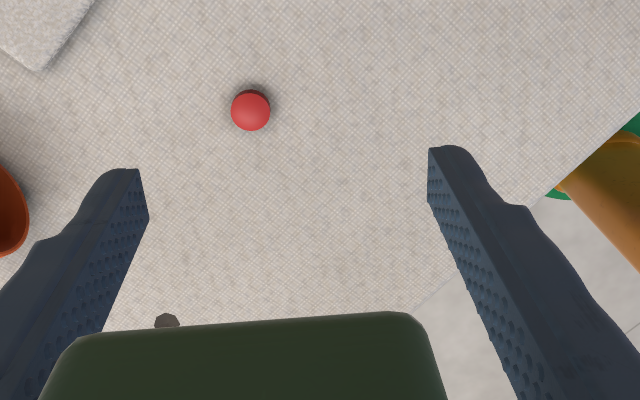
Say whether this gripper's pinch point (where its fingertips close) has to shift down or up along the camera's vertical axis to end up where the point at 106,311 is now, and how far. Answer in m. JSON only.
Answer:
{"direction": "down", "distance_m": 0.030}

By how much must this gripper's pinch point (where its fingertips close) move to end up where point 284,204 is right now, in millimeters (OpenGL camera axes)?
(-14, -8, -226)

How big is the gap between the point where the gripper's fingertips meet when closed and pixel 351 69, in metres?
0.202

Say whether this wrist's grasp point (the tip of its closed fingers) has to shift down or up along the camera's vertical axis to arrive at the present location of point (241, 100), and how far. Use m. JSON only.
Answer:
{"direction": "up", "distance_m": 0.055}

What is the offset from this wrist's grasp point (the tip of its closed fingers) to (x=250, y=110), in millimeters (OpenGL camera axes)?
(-32, 49, -181)

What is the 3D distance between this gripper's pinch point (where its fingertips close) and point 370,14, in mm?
203

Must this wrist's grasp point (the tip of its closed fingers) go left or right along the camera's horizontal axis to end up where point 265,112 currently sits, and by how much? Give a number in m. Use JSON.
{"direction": "left", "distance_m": 0.023}

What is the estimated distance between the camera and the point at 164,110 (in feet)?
1.183

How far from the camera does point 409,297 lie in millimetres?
435

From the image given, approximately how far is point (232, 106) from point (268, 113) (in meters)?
0.022

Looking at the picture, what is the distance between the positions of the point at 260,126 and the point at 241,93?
2.3cm

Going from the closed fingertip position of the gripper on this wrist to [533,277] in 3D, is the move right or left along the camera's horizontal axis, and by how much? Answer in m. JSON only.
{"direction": "right", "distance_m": 0.048}

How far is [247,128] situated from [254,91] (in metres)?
0.023

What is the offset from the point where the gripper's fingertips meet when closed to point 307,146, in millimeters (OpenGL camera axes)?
(2, 30, -207)

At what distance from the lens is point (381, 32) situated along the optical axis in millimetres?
344

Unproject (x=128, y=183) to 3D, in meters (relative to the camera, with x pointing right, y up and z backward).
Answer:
(-0.050, 0.004, -0.154)

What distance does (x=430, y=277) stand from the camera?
0.427 metres

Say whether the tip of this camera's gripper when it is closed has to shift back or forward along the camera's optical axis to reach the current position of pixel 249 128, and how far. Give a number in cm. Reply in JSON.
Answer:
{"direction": "forward", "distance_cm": 19.0}

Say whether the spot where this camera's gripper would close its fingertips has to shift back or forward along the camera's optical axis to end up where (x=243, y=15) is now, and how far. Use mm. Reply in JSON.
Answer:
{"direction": "forward", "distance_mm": 168}

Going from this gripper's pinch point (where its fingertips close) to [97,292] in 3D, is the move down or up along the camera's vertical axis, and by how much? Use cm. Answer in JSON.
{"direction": "down", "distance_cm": 2.5}
